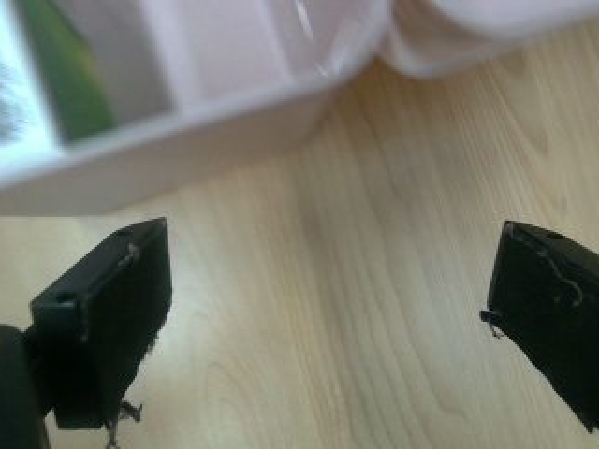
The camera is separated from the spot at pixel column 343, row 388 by 23.4 cm.
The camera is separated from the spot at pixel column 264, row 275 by 22.9 cm.
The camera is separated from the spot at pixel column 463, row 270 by 24.1 cm.
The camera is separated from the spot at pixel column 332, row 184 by 23.3 cm.
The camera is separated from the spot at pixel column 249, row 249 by 22.9 cm.
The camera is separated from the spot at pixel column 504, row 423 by 24.4 cm.
